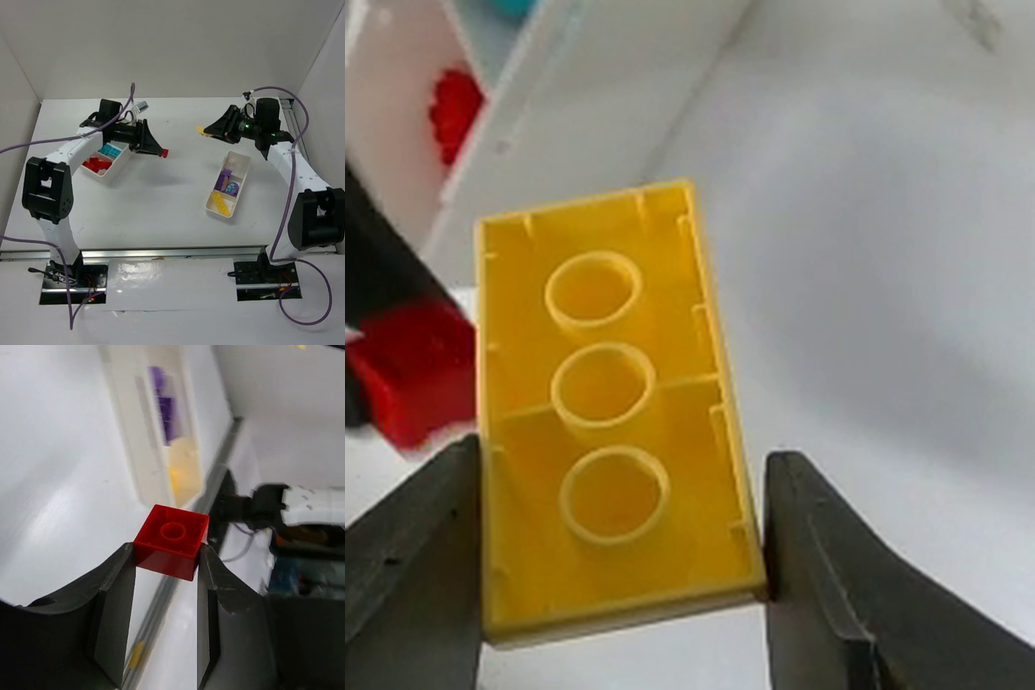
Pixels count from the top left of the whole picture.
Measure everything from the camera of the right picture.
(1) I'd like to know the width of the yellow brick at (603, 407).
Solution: 1.2 inches.
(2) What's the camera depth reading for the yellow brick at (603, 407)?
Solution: 5.6 inches.
